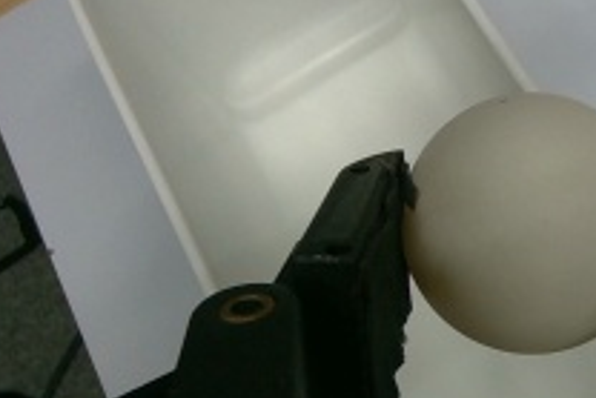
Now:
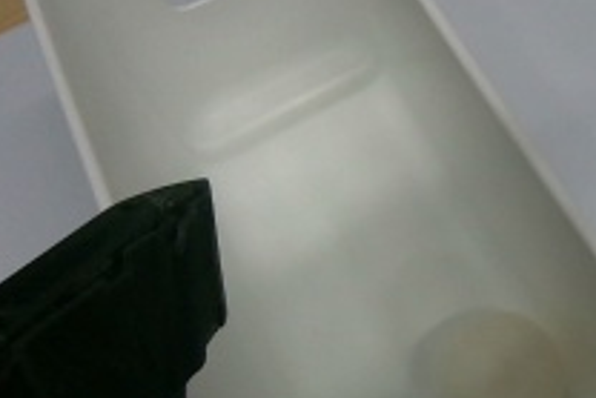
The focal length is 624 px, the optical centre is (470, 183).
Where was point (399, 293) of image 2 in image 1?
hidden
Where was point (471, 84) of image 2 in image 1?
[501, 62]
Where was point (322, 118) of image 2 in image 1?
[353, 72]
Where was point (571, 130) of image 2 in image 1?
out of view
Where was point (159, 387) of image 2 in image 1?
on the gripper
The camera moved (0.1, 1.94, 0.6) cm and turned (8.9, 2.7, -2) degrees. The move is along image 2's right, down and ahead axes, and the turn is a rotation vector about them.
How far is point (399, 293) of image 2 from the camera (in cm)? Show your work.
Match in image 1: hidden, so can't triangulate
Depth ≈ 22.7 cm
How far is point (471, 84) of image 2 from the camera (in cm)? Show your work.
Match in image 1: (501, 62)
Lens distortion: small
Corrected for the turn = (501, 62) rotated by (-8.9, -2.7, 2) degrees = (474, 161)
Parallax in y = 161 - 84 = 77 px
Pixels from centre = 161 - 183 = -22 px
Depth = (focal length · move down - pixels from centre · move ahead) / parallax = (624 · 1.94 - (-22) · 0.6) / 77 = (1210.56 - (-13.2)) / 77 = 1223.76 / 77 = 15.9 cm
